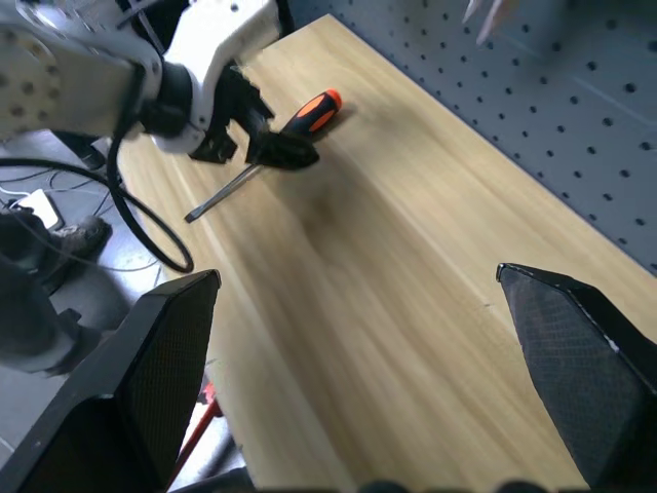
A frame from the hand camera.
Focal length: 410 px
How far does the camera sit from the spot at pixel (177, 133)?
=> approx. 0.252m
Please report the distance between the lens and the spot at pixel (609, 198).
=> approx. 0.269m
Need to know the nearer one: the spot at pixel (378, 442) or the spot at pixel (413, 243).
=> the spot at pixel (378, 442)
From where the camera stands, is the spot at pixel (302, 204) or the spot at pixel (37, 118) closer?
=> the spot at pixel (37, 118)
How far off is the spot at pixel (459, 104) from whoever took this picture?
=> approx. 0.352m
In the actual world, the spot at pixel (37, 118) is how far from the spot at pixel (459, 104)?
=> approx. 0.309m
